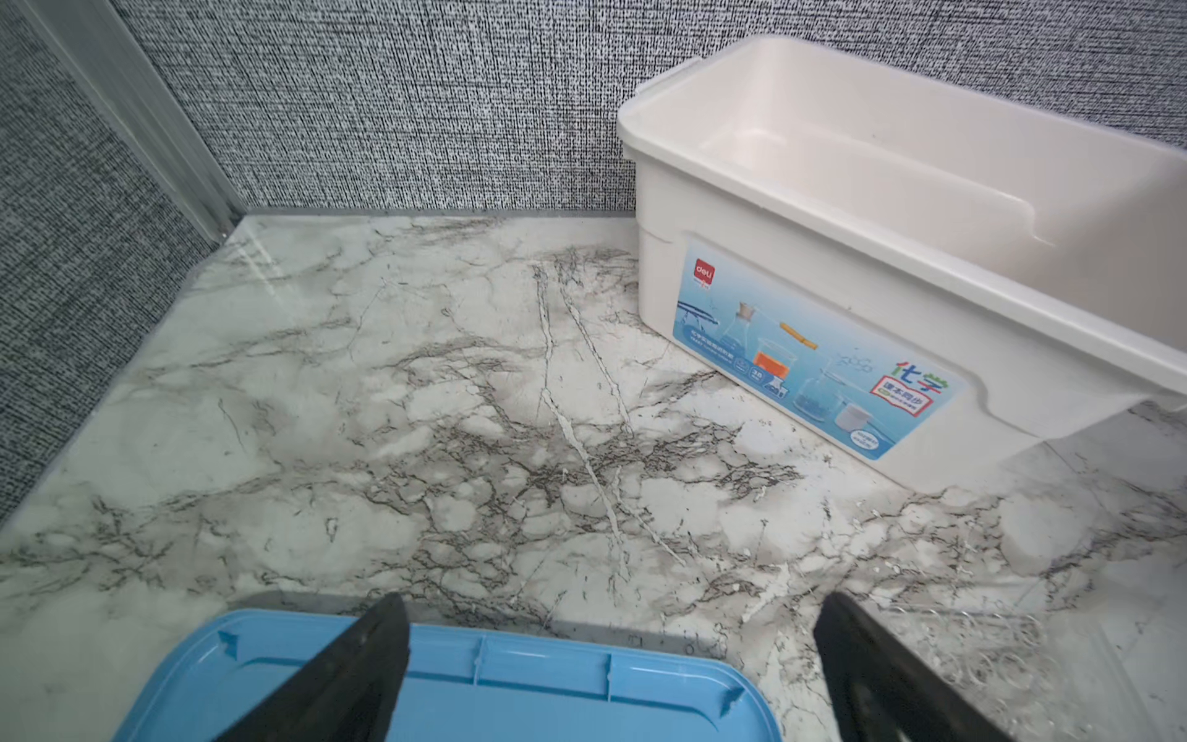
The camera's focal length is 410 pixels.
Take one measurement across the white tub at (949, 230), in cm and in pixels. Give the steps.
Physical span: about 27.0 cm
Edges: (847, 450), (951, 86)
Apparent span = sqrt((951 - 847)^2 + (450 - 86)^2) = 379 px
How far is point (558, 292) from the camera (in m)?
0.42
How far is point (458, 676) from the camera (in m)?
0.23
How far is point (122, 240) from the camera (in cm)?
41.0
